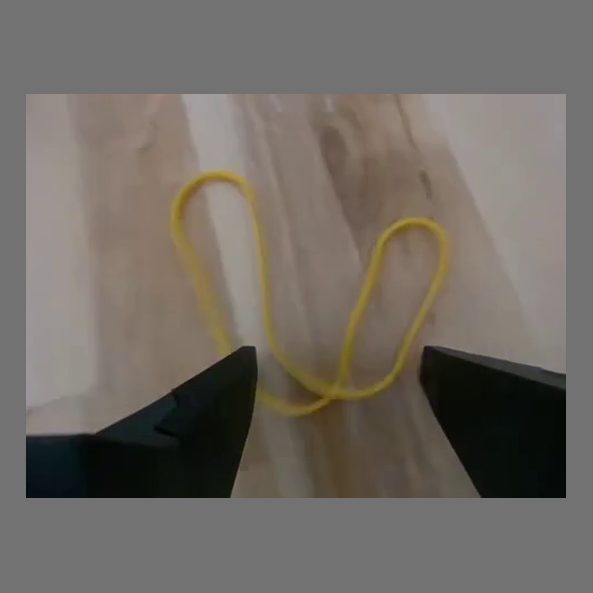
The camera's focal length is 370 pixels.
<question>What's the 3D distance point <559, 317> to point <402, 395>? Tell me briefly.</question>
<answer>Somewhere around 0.054 m.</answer>
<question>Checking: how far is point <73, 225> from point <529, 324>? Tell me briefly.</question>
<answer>Around 0.155 m, point to point.</answer>
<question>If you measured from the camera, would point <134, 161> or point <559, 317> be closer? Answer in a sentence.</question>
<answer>That's point <559, 317>.</answer>
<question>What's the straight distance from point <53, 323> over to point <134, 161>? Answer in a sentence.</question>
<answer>The distance is about 0.064 m.</answer>
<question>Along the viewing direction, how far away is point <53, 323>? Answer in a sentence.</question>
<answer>The depth is 0.122 m.</answer>
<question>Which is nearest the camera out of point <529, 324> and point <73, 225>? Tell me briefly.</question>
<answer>Point <529, 324>, I think.</answer>
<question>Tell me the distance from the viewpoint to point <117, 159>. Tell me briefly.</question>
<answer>0.136 m or so.</answer>
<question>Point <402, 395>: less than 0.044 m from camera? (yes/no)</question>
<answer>no</answer>
